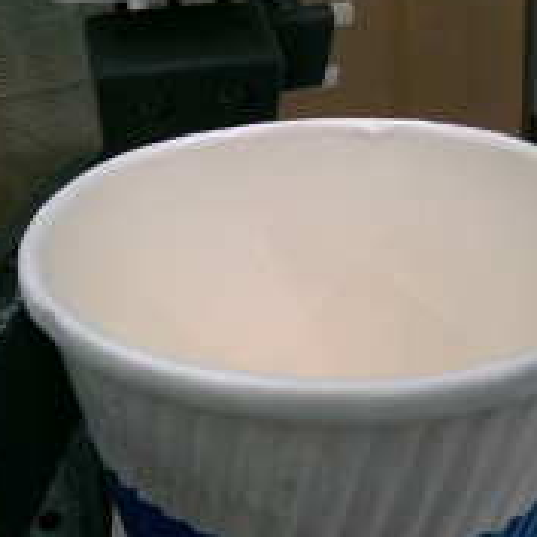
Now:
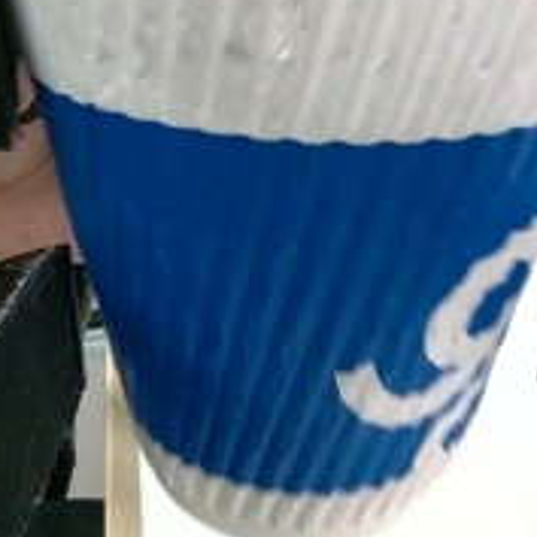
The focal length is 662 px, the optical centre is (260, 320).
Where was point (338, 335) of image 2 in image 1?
moved
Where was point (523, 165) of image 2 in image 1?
moved
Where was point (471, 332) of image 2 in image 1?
moved
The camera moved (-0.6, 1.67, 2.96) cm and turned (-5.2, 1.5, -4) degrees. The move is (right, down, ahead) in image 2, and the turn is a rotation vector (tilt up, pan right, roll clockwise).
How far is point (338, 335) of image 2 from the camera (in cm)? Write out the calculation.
Same point in image 1: it moved, so can't triangulate
Depth by eye: about 6.2 cm
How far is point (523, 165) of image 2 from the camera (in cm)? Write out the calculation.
Same point in image 1: it moved, so can't triangulate
Depth by eye: about 6.4 cm
